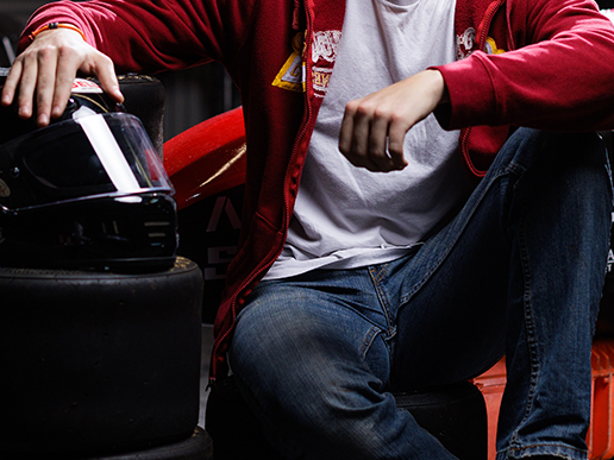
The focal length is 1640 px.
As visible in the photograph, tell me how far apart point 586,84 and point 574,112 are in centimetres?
4

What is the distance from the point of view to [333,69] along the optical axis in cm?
246

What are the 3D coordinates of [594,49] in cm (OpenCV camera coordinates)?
(39, -25, 222)

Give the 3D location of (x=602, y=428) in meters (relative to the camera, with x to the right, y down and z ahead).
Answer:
(0.56, 0.38, 3.12)

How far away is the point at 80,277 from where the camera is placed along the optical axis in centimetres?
206

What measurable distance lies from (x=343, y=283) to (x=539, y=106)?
43cm

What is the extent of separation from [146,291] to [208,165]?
860 millimetres

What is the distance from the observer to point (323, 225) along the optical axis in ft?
8.05

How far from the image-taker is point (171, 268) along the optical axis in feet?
7.11

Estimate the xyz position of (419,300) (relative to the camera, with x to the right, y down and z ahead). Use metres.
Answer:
(0.17, 0.10, 2.42)

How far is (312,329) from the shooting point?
7.56ft

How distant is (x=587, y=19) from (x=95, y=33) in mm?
705

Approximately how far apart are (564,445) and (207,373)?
1.84m

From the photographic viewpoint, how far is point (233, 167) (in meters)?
2.91

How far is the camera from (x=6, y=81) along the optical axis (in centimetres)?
219

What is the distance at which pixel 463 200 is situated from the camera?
2.51 metres

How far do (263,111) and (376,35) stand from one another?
8.2 inches

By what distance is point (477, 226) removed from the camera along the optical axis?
2.38 metres
